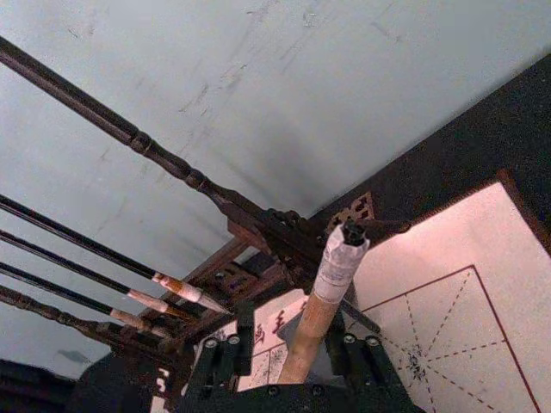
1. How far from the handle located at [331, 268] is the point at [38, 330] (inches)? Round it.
Close to 31 in.
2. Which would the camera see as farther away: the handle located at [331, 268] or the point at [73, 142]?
The point at [73, 142] is more distant.
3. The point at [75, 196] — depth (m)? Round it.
The point at [75, 196] sits about 0.41 m away.
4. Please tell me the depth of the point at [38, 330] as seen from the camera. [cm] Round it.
Maybe 69 cm.
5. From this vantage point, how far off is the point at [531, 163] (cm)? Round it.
Depth: 23 cm.
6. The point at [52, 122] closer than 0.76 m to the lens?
yes
